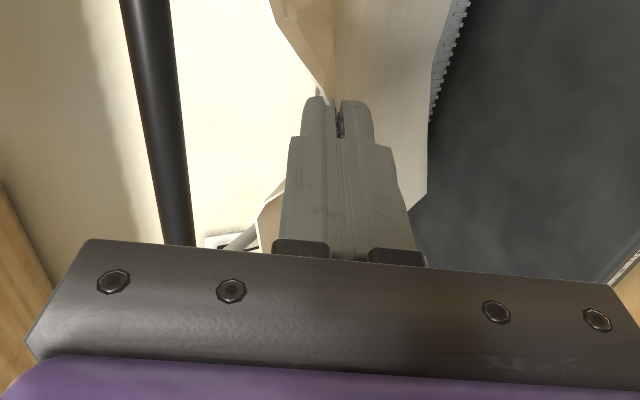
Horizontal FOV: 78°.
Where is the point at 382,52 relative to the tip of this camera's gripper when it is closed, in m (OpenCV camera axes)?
(0.033, -0.063, 0.087)

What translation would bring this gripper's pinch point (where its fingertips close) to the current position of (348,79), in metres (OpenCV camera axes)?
(0.011, -0.041, 0.068)

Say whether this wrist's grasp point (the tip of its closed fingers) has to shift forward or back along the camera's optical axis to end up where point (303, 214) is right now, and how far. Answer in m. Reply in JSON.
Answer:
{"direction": "back", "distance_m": 0.060}

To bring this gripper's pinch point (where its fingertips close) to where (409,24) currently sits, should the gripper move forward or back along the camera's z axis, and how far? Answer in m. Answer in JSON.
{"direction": "forward", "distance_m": 0.098}

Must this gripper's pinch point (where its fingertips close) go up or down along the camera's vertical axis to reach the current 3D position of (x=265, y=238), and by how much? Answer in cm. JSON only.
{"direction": "down", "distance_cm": 4.4}

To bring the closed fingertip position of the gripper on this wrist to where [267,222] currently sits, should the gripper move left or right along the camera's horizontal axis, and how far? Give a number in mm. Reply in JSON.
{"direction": "left", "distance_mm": 29}

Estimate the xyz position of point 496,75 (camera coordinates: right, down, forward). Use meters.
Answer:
(0.139, -0.098, 0.312)

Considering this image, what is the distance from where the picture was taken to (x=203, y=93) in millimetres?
634

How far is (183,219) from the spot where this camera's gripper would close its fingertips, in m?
0.17

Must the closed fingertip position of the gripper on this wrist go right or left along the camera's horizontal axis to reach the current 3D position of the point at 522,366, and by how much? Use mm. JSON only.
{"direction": "right", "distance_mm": 25}

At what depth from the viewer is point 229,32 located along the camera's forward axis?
0.59 meters

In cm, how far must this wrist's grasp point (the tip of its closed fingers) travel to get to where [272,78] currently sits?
54.2

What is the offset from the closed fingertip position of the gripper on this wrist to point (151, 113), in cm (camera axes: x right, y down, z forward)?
(-10.0, -2.3, 7.1)

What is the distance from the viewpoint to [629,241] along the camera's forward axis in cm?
23.5

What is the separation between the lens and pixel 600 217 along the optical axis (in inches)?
9.82

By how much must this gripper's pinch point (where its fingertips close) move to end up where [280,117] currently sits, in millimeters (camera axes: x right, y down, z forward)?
(-76, -122, 559)

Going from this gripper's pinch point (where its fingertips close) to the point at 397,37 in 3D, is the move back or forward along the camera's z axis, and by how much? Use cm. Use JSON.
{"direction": "forward", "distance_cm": 9.5}

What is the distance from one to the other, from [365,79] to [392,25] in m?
0.03

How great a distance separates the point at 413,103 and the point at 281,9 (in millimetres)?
198

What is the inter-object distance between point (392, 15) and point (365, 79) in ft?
0.12
